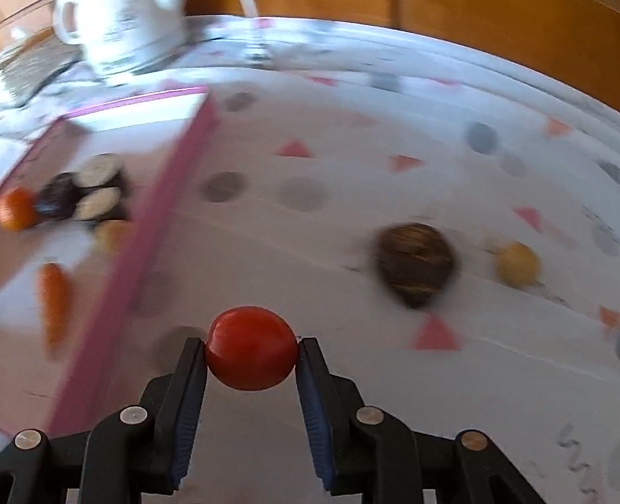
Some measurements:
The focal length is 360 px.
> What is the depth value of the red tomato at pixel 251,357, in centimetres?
10.6 centimetres
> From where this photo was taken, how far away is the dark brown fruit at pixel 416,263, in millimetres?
173 millimetres
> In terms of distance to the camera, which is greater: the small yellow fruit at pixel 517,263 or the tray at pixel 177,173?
The tray
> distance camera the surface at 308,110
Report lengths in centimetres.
29.4 centimetres
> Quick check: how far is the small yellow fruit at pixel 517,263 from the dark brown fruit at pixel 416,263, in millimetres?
68 millimetres
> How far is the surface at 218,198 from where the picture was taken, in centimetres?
23.2 centimetres
